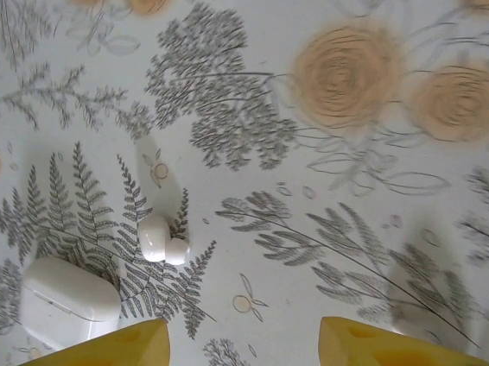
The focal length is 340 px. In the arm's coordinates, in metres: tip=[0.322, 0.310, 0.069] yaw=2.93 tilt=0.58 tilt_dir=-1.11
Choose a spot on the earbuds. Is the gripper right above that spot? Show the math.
Earbuds: at (160, 240)
Going straight down, the gripper lands at: (290, 290)
Gap right in the picture ≈ -0.057 m
Gap up in the picture ≈ 0.022 m
Picture right, in the arm's axes = (cos(yaw), sin(yaw)) = (cos(2.93), sin(2.93)) = (-0.978, 0.210)
Picture up, in the arm's axes = (-sin(yaw), cos(yaw)) = (-0.210, -0.978)
Move = gap right × picture right + gap up × picture up = -0.057 × (-0.978, 0.210) + 0.022 × (-0.210, -0.978) = (0.051, -0.033) m
Goal = tip + move = (0.322, 0.310) + (0.051, -0.033) = (0.373, 0.277) m
Length of the move = √(0.051² + (-0.033)²) = 0.061 m
Lined up (within 0.02 m)? 0.061 ≥ 0.02, so no
